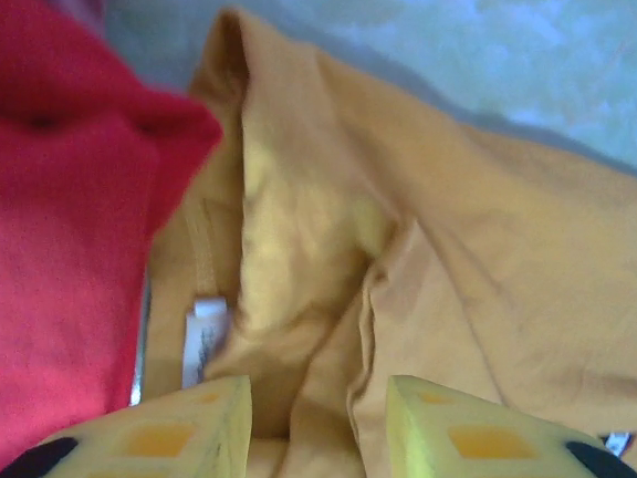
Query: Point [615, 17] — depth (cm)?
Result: 17.5cm.
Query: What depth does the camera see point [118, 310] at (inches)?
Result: 3.4in.
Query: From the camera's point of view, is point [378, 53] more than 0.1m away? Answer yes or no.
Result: Yes.
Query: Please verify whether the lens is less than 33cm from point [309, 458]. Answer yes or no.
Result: Yes.
